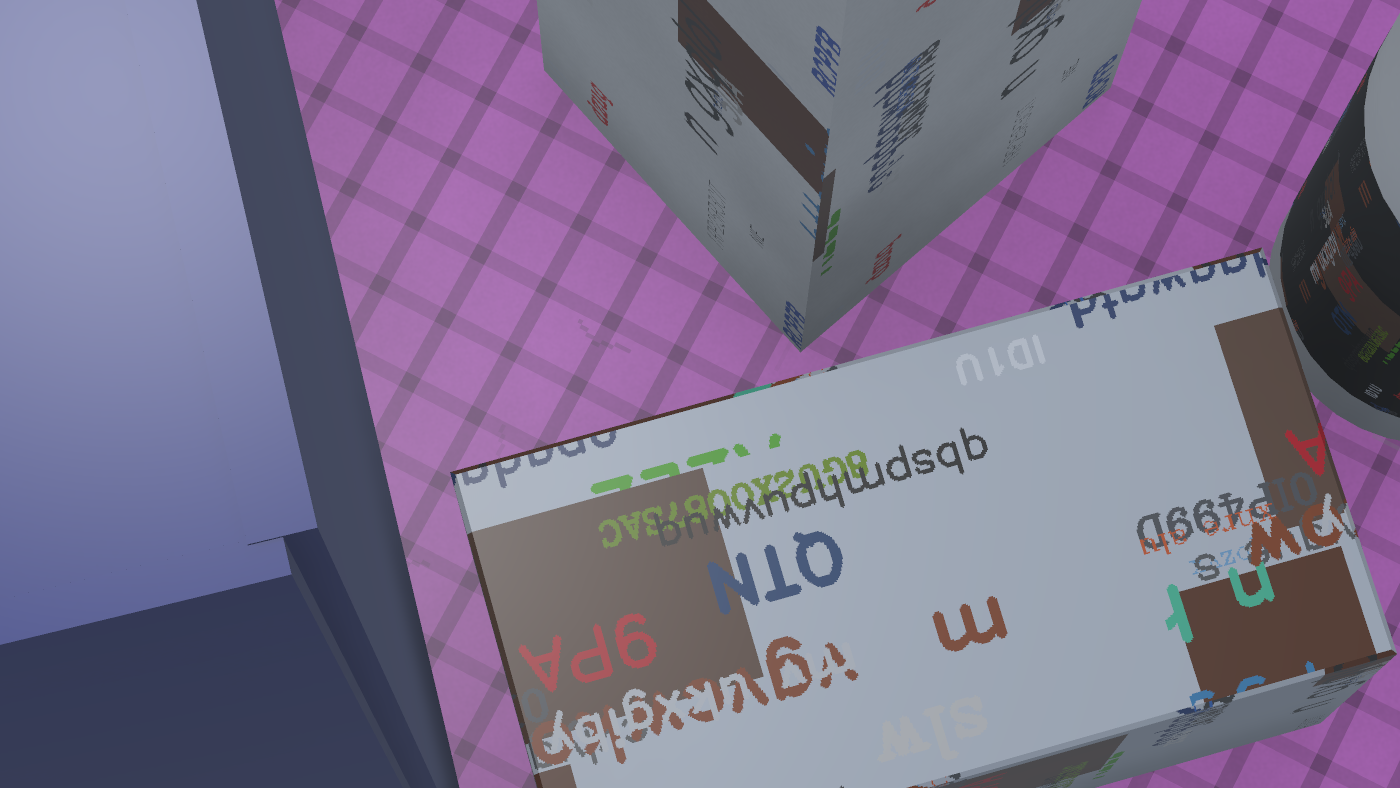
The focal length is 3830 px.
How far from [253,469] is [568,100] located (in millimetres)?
335

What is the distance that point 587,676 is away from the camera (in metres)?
0.58

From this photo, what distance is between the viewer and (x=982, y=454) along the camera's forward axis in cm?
58.5

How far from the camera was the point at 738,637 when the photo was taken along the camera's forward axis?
57.9 centimetres

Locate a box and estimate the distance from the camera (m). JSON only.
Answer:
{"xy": [943, 560], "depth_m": 0.582}

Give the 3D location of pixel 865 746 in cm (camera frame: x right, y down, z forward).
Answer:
(2.5, 5.3, 57.5)

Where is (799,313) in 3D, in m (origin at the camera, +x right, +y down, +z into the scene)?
(0.017, -0.013, 0.641)

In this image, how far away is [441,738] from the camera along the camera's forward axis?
1.983ft

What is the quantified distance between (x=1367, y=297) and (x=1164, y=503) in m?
0.05

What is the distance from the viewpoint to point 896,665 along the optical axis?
0.58 meters

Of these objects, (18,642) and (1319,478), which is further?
(1319,478)

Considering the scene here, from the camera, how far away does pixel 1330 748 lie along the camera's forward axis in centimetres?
64.8

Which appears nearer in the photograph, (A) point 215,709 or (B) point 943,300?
(A) point 215,709

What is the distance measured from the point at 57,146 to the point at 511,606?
23.6 centimetres

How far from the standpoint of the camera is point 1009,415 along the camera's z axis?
0.59 m

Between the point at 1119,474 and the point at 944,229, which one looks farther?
the point at 944,229

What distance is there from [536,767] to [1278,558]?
0.383ft

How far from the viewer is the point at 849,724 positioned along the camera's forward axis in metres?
0.58
